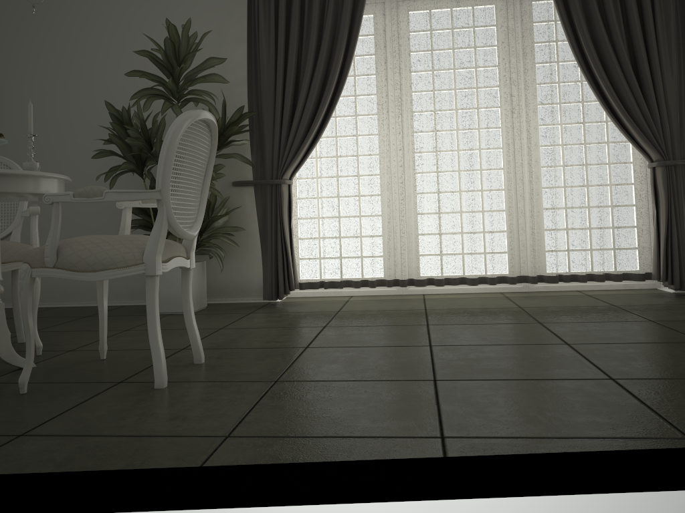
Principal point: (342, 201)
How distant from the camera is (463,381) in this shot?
2102 mm

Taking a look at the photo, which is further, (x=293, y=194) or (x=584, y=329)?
(x=293, y=194)

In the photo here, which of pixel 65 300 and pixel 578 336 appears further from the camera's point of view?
pixel 65 300

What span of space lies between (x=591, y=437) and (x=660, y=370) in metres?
0.83

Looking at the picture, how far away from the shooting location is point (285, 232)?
4376 mm

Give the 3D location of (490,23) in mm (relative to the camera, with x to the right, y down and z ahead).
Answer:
(1136, -1370, 4547)

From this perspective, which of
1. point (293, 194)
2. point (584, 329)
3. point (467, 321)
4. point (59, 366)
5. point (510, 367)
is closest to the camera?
point (510, 367)

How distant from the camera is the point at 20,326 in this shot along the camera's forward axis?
3.24 metres

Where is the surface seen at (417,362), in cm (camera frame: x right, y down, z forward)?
(31, 67, 243)

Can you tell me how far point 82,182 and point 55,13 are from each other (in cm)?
148

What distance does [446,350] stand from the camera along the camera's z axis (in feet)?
8.65

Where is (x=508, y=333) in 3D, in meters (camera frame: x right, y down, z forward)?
(0.84, 0.67, 2.98)

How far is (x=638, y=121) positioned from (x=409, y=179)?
1671 millimetres

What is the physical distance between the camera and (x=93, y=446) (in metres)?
1.59

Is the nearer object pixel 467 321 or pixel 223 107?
pixel 467 321

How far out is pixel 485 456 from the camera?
5.49ft

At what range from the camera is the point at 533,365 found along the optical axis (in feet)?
7.54

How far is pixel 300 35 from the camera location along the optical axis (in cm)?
463

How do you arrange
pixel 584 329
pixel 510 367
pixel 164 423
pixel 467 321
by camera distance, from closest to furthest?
pixel 164 423 → pixel 510 367 → pixel 584 329 → pixel 467 321

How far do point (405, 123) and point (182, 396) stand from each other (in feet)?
10.0

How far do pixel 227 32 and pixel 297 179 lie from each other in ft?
4.46

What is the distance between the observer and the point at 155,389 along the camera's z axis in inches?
85.0

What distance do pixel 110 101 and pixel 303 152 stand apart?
179cm
